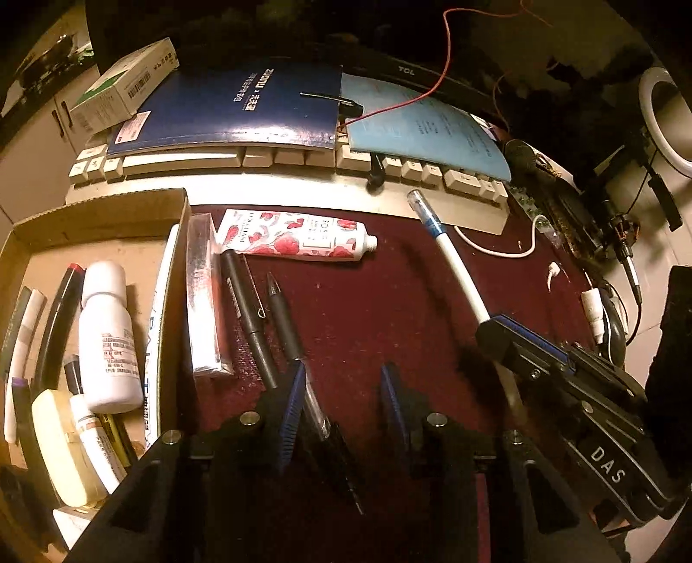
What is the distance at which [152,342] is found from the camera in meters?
0.109

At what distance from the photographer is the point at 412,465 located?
63mm

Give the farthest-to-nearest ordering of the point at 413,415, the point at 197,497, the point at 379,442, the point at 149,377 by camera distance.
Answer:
the point at 379,442 → the point at 149,377 → the point at 413,415 → the point at 197,497

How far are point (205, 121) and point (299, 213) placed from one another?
4.24 inches

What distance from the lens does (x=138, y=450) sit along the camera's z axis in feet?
0.306

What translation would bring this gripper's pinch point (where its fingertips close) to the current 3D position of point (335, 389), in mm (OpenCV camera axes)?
(-3, 15, 7)

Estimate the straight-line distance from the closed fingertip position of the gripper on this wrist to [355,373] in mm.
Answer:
17

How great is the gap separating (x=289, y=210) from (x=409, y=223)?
0.092 metres

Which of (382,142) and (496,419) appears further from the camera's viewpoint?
(382,142)

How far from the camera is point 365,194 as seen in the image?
0.635 ft

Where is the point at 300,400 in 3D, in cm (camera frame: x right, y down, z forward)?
(-1.7, 4.1, 10.1)

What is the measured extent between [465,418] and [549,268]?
198 mm

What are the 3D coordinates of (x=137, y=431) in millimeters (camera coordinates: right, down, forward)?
(-110, 72, 98)

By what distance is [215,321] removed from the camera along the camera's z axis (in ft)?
0.382

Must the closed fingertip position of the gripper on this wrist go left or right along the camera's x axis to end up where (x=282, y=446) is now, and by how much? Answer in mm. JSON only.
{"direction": "left", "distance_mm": 17}

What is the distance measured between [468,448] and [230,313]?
0.131m

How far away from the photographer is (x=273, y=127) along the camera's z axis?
155 millimetres

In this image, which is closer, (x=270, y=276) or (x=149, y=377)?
(x=149, y=377)

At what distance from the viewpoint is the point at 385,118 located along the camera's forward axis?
0.624ft

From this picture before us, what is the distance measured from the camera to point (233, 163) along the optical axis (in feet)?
0.540

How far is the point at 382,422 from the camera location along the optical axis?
13.5 cm

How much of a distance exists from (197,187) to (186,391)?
0.143 m

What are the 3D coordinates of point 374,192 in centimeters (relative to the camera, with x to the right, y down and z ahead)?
(2.5, -8.2, 19.6)

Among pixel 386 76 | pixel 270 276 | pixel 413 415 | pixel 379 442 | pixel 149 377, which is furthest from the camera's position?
pixel 386 76

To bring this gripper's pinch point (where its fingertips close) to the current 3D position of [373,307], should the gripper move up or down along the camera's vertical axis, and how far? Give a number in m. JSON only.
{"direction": "up", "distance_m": 0.029}

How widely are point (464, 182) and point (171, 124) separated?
25.0cm
